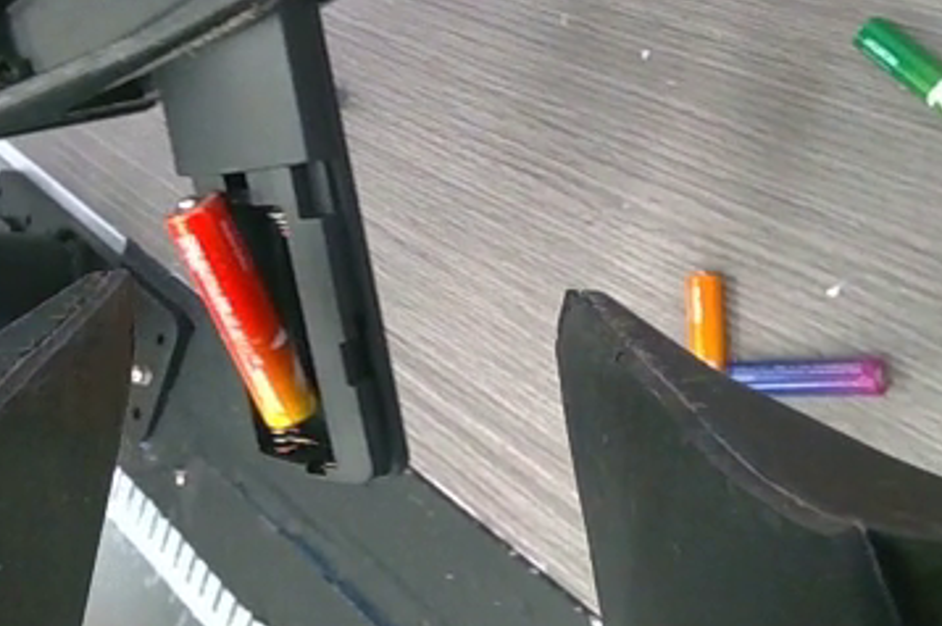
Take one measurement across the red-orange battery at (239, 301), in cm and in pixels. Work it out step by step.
Actual span ≈ 4.3 cm
Edges: (190, 201), (300, 426)
Span in the image = sqrt((300 - 190)^2 + (426 - 201)^2) = 250 px
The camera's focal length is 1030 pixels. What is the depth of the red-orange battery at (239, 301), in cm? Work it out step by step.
Distance from the camera = focal length * actual span / span in the image = 1030 * 4.3 / 250 = 17.7 cm
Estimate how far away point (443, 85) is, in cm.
39.0
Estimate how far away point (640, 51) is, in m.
0.334
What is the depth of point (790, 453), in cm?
8.5
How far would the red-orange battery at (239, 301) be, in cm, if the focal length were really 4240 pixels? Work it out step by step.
Distance from the camera = focal length * actual span / span in the image = 4240 * 4.3 / 250 = 72.9 cm
